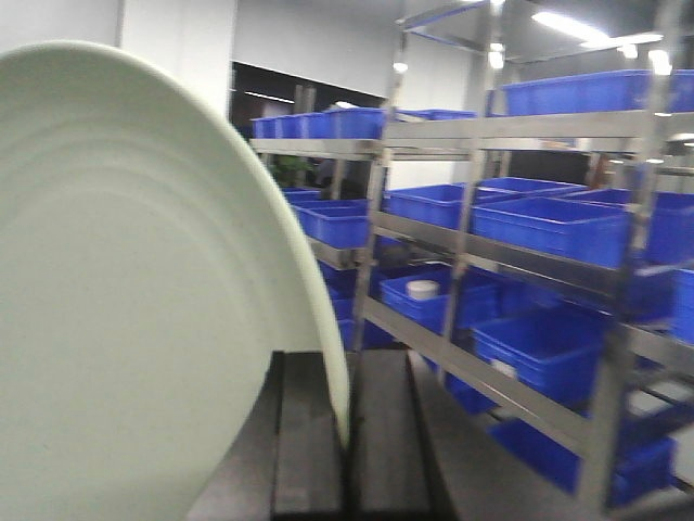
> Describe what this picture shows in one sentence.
A gripper holds a pale, rounded object up close, with metal shelves of blue plastic bins in the background.
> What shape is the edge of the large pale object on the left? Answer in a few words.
Curved and rounded
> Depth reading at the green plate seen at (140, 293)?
about 0.158 m
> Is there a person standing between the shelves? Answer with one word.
No
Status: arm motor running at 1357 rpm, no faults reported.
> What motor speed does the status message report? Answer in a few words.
1357 rpm
